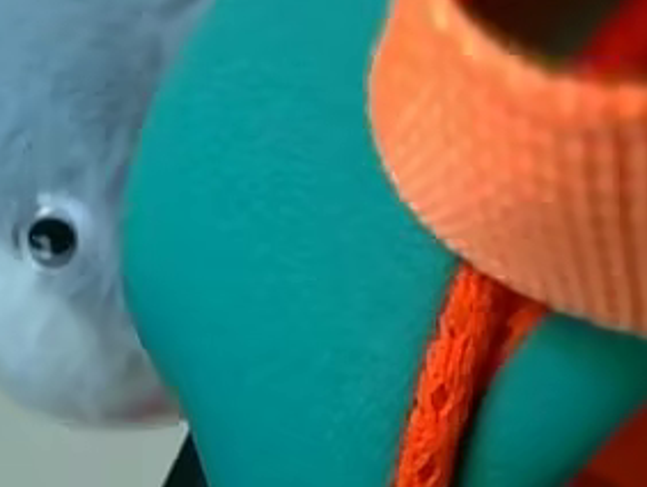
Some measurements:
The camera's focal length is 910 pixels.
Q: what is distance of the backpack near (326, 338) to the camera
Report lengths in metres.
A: About 0.070 m
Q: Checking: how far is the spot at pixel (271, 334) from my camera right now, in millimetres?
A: About 73 mm
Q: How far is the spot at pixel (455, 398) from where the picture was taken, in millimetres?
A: About 66 mm
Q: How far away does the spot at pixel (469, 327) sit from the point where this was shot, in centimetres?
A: About 6.5 cm
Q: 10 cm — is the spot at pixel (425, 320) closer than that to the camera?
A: Yes
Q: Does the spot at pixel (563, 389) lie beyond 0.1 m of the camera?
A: No
